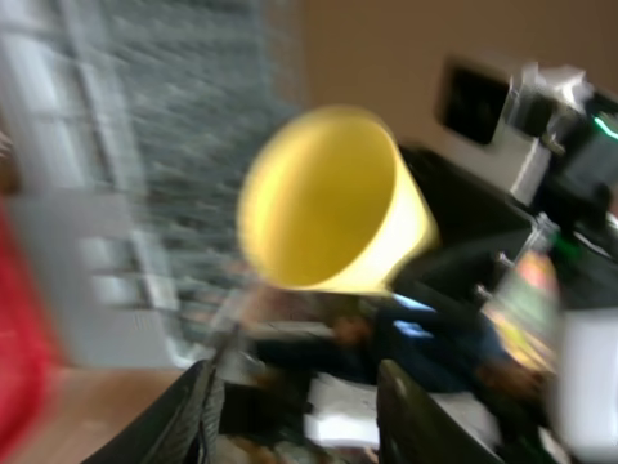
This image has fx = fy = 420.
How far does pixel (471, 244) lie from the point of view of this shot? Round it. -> Roughly 0.18 m.
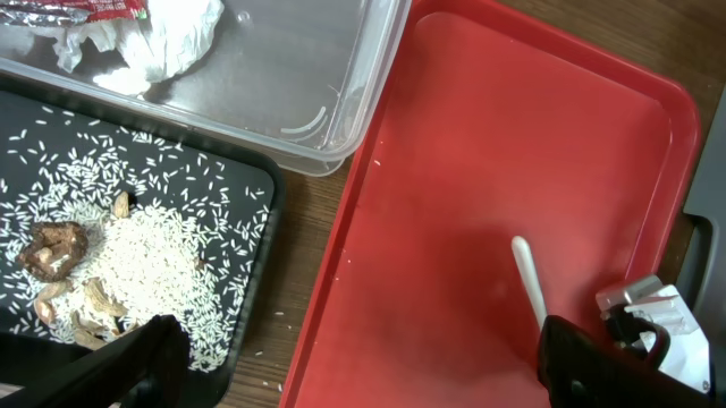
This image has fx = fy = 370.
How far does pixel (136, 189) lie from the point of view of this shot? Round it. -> Roughly 0.27 m.
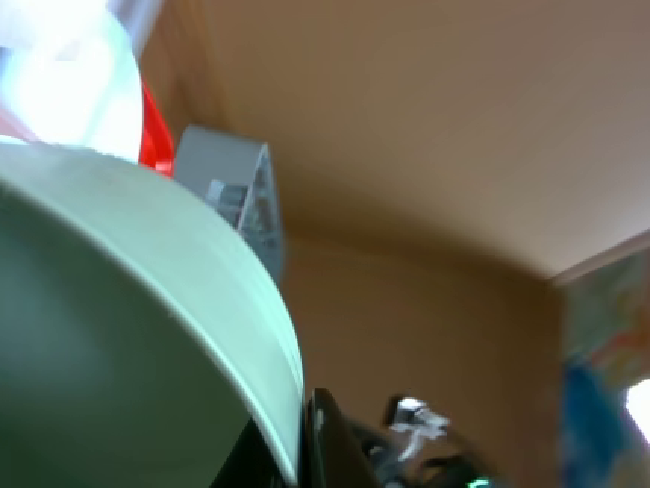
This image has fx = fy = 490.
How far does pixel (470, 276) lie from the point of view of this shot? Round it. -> Roughly 1.05 m.
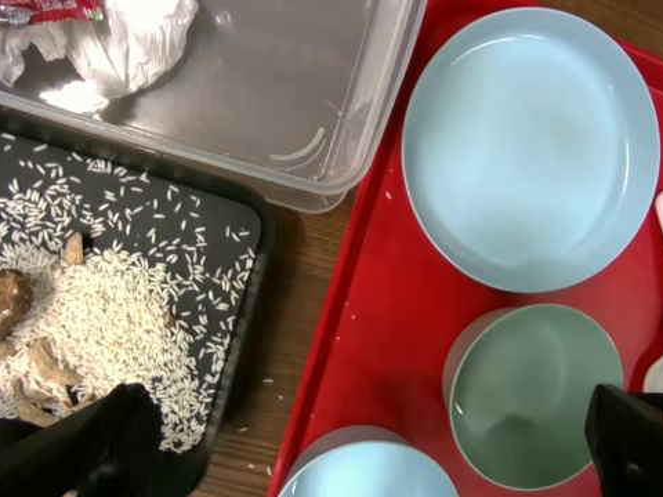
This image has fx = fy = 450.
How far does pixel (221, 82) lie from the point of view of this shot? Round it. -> Roughly 0.28 m.
